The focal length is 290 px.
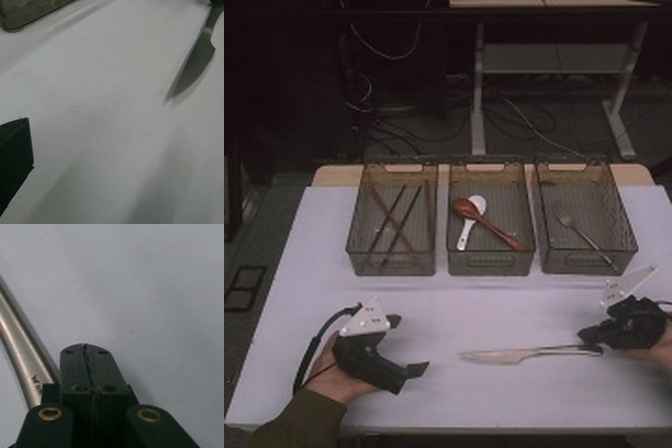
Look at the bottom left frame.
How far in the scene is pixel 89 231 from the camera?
5.46 inches

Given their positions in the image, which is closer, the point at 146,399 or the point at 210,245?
the point at 146,399

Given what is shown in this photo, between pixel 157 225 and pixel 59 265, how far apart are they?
0.049m

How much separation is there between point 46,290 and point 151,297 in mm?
45

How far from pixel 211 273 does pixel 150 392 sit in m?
0.059

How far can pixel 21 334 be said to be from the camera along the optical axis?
0.386ft

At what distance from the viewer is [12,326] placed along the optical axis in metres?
0.118

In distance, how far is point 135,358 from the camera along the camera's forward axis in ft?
0.393

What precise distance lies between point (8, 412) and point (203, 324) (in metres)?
0.087

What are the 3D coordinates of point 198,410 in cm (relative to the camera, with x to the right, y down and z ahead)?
(3.1, 2.8, 11.5)

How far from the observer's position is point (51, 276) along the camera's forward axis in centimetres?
13.0

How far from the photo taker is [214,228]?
0.143 meters

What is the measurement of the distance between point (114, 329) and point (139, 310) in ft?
0.044

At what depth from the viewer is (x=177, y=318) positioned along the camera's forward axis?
0.127m

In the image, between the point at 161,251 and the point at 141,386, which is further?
the point at 161,251

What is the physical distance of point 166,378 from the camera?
0.388 ft

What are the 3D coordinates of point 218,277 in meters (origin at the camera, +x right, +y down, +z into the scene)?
(0.044, -0.025, 0.134)

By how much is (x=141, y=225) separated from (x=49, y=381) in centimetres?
8.9

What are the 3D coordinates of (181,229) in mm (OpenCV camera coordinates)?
(30, -48, 141)

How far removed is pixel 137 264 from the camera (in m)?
0.134
